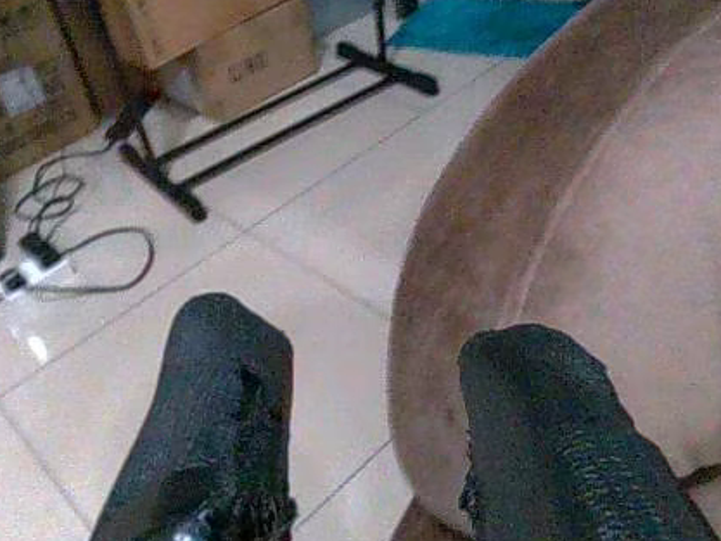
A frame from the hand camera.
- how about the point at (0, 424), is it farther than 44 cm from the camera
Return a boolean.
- true
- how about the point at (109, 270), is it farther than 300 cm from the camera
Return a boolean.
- false
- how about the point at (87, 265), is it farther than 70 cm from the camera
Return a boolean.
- true
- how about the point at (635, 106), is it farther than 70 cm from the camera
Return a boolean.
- false
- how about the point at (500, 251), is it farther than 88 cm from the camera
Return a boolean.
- false
